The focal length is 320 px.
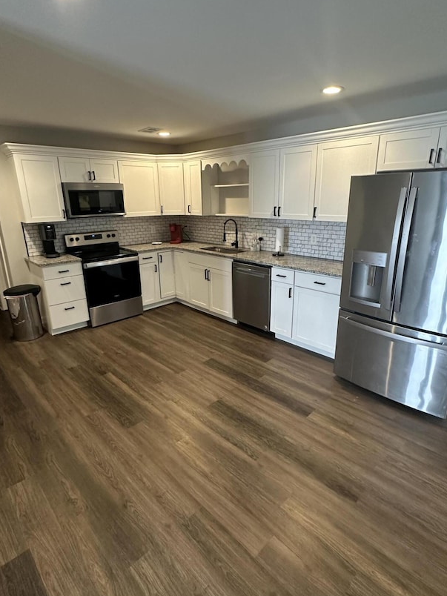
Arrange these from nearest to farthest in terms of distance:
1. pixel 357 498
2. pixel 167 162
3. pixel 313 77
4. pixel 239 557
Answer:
pixel 239 557 → pixel 357 498 → pixel 313 77 → pixel 167 162

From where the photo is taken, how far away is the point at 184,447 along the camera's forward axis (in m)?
2.31

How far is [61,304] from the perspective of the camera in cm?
407

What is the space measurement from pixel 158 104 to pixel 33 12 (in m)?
1.59

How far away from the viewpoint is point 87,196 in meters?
4.35

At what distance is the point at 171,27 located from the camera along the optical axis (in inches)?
66.8

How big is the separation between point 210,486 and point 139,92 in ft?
10.0

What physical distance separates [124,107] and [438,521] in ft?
13.3

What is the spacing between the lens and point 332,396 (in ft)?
9.38

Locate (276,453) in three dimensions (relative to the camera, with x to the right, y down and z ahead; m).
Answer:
(0.37, 1.08, 2.24)

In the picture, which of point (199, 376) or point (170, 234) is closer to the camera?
point (199, 376)

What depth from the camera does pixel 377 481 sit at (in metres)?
2.02

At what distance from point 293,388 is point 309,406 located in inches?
11.3

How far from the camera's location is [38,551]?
1.64m

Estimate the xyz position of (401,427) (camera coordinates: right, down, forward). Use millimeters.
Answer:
(1376, 999, 2489)

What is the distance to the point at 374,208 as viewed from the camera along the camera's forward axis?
2539mm

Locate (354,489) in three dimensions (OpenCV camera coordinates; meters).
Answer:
(0.80, 1.16, 1.96)

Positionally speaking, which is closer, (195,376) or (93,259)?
(195,376)

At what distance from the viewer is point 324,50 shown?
1.98 meters

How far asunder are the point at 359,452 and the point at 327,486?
41 cm

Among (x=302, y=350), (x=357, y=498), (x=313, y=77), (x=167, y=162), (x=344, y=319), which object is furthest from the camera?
(x=167, y=162)

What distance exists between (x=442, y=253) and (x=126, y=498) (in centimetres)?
264

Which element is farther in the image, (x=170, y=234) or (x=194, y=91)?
(x=170, y=234)
